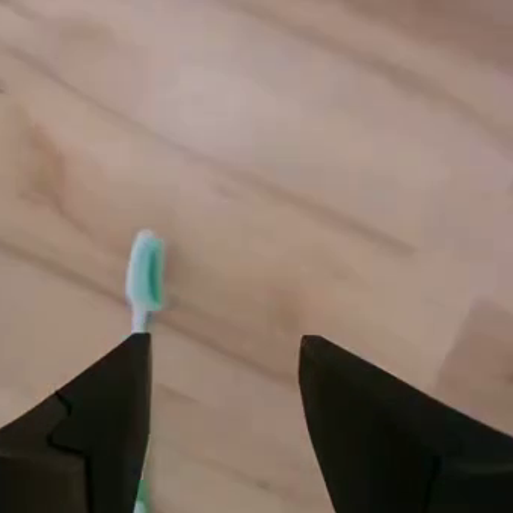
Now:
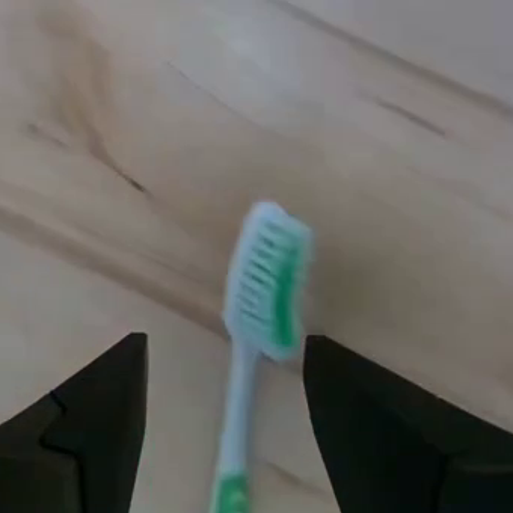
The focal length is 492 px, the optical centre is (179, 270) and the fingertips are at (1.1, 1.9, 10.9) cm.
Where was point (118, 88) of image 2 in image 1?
[69, 174]
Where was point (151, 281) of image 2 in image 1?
[89, 279]
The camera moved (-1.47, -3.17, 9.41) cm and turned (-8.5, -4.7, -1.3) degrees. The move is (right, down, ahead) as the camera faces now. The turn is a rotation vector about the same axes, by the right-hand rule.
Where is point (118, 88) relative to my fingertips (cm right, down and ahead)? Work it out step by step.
In image 1: (69, 174)
Lens distortion: small
Without the rotation = (69, 174) rotated by (8.5, 4.7, 1.3) degrees = (110, 95)
Parallax in x = 110 - 118 = -8 px, too small to triangulate
Depth ≈ 11.4 cm
Right of the camera = (x - centre x) · depth / focal length = (118 - 179) · 11.4 / 492 = -1.4 cm
Down from the camera = (y - centre y) · depth / focal length = (88 - 270) · 11.4 / 492 = -4.2 cm
From the fingertips = (right, down, depth) - fingertips = (-1.4, -4.2, 11.4) - (1.1, 1.9, 10.9) = (-2.5, -6.1, 0.5) cm
Between the fingers? no
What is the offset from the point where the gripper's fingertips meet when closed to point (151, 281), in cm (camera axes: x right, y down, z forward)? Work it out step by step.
In image 1: (89, 279)
Lens distortion: small
Without the rotation = (89, 279) rotated by (8.5, 4.7, 1.3) degrees = (130, 204)
Parallax in y = 204 - 281 = -77 px
Pixels from centre = 204 - 270 = -66 px
Depth = (focal length · move down - pixels from centre · move ahead) / parallax = (492 · (-3.17) - (-66) · 9.41) / (-77) = (-1559.64 - (-621.06)) / (-77) = -938.58 / (-77) = 12.2 cm
Right of the camera = (x - centre x) · depth / focal length = (151 - 179) · 12.2 / 492 = -0.7 cm
Down from the camera = (y - centre y) · depth / focal length = (281 - 270) · 12.2 / 492 = 0.3 cm
From the fingertips = (right, down, depth) - fingertips = (-0.7, 0.3, 12.2) - (1.1, 1.9, 10.9) = (-1.8, -1.6, 1.3) cm
Between the fingers? no
